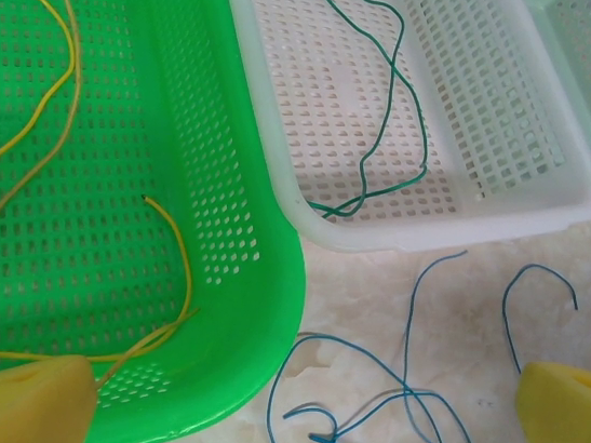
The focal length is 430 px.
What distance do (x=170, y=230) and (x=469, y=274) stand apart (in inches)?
10.04

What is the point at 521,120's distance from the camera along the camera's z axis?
13.83 inches

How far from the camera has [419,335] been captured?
329mm

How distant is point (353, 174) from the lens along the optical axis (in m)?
0.35

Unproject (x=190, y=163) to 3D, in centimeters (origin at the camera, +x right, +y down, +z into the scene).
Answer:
(-6.8, -3.8, 27.9)

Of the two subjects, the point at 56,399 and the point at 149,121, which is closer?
the point at 56,399

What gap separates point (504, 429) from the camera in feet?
1.07

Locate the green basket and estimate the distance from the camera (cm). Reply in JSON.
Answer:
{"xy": [245, 178], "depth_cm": 21.9}

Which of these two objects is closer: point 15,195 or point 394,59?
point 15,195

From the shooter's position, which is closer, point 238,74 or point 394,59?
point 238,74

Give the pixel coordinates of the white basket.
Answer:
[472,216]

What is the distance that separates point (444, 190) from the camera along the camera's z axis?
0.39 meters

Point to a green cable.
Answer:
(394, 70)

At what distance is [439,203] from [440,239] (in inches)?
6.15

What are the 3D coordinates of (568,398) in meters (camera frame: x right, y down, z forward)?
(0.051, 0.033, 0.077)

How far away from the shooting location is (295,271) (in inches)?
7.91

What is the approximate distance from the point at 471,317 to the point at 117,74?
33.8cm

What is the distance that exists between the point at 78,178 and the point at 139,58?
0.11 meters

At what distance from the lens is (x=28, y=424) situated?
7.4 centimetres

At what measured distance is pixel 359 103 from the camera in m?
0.38
